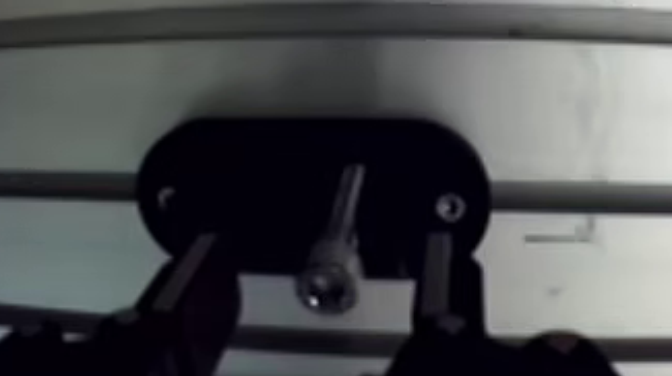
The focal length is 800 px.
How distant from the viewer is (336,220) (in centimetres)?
19.7

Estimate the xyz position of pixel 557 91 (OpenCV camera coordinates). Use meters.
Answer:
(0.060, -0.027, 0.211)

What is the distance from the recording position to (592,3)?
0.661 ft

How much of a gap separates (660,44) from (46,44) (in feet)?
0.607

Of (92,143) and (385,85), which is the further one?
(92,143)

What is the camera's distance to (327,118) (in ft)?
0.734

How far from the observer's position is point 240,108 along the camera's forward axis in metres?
0.231

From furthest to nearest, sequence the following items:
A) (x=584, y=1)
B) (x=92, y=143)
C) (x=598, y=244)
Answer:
(x=92, y=143) → (x=598, y=244) → (x=584, y=1)

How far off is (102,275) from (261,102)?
8.3 centimetres

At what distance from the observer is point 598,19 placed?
208 mm

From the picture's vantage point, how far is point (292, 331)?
0.838ft

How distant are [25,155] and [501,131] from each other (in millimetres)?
153

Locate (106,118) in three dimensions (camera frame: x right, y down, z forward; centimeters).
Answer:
(-7.2, -2.1, 24.0)

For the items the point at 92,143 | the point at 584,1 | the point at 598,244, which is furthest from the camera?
the point at 92,143

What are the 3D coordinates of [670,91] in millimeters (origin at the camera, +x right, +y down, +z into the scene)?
(92, -27, 205)

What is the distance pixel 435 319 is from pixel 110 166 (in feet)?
0.479

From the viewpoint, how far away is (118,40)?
0.234 meters

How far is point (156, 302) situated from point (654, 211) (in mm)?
145

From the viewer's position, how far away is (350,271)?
0.598 ft

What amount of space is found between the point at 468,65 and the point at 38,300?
0.168 m

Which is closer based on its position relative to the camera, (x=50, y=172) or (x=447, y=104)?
(x=447, y=104)

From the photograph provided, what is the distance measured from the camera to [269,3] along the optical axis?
21.9cm

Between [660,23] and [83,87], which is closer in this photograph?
[660,23]
